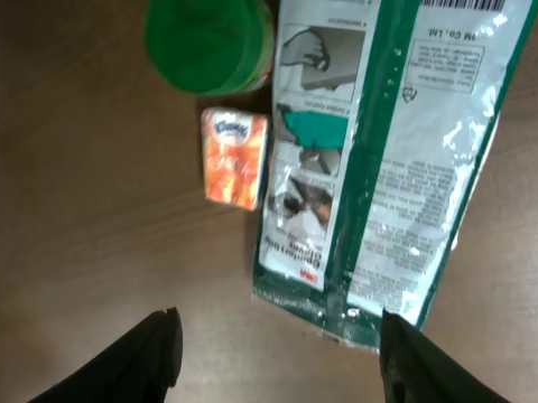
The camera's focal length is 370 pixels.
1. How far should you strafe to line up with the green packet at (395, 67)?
The TCP must translate sideways to align with the green packet at (395, 67), by 68 millimeters to the right.
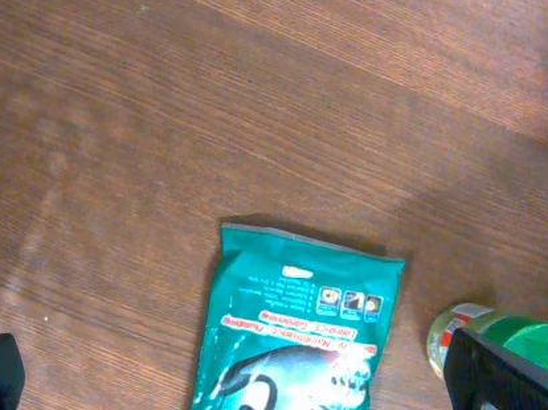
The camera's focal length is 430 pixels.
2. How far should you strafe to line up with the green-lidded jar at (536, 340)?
The TCP must translate sideways to align with the green-lidded jar at (536, 340), by 181 millimeters to the right.
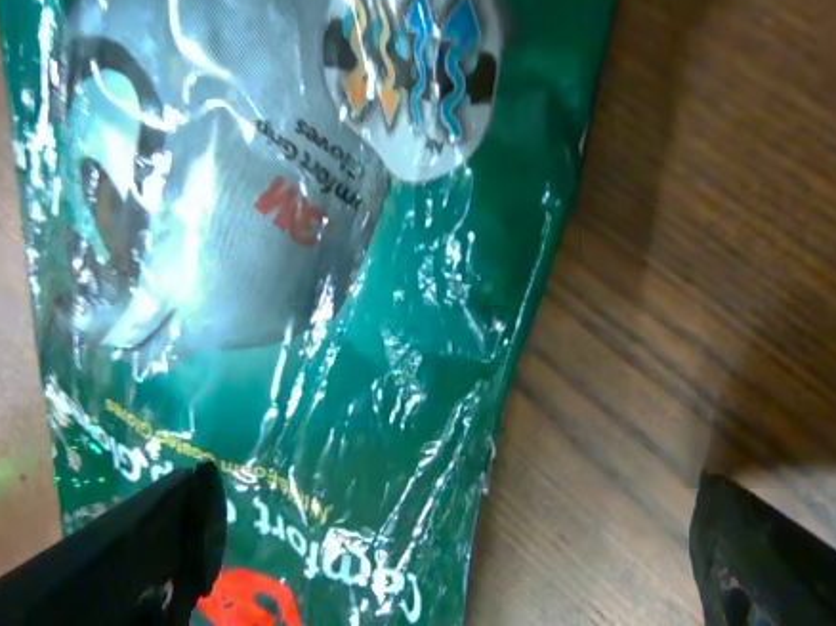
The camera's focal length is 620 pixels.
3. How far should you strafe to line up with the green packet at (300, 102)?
The TCP must translate sideways to align with the green packet at (300, 102), by 23 millimeters to the left.
